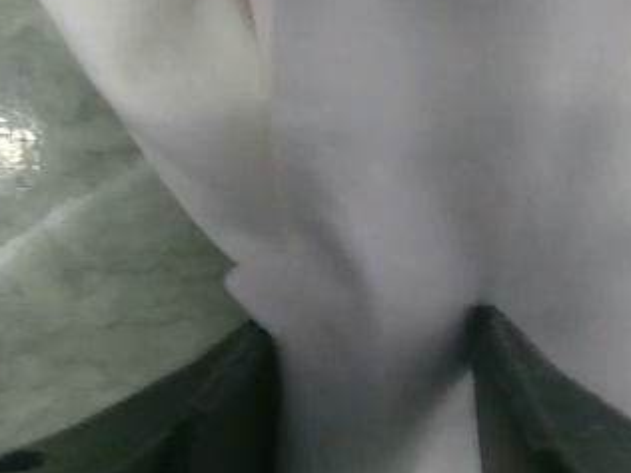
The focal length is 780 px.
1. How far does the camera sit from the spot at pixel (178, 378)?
10.6 centimeters.
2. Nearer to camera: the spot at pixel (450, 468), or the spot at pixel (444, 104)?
The spot at pixel (444, 104).
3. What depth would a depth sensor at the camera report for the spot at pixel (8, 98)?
12.9 centimeters.
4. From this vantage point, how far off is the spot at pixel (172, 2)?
11.4 centimeters.
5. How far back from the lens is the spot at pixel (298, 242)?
12.7 centimeters.
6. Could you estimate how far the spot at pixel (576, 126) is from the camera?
12.8 centimeters.
